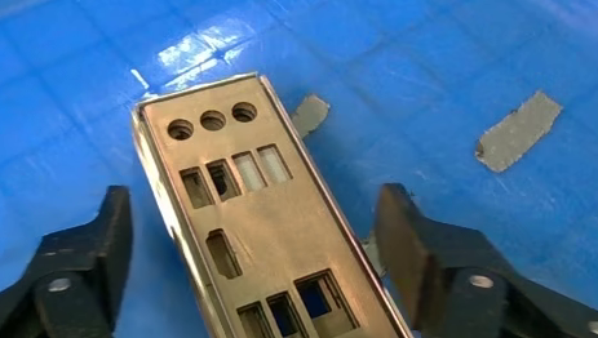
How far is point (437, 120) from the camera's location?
0.690ft

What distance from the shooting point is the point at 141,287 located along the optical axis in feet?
0.52

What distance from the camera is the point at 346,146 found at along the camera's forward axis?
19.7cm

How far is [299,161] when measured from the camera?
176mm

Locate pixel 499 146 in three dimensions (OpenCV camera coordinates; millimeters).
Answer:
(69, -8, 208)

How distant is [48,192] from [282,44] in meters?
0.10

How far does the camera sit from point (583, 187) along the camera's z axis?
0.669ft

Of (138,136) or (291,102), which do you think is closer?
(138,136)

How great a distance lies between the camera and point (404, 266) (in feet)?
0.48

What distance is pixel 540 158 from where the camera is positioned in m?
0.21

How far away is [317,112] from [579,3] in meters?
0.14

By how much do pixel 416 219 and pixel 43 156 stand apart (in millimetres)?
117

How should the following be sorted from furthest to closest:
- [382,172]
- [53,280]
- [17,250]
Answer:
[382,172] > [17,250] > [53,280]

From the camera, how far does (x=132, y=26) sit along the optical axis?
0.696 feet

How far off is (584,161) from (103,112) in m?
0.17

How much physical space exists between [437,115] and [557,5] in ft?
0.30

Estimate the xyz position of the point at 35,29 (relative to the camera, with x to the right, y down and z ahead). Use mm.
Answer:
(-101, -54, 204)

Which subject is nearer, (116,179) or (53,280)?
(53,280)

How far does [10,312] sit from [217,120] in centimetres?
9.6

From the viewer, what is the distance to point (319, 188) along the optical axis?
0.17m

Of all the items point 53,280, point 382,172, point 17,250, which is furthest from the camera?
point 382,172

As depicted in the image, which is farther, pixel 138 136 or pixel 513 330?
pixel 138 136

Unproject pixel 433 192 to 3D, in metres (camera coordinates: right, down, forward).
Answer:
(0.043, 0.008, 0.192)
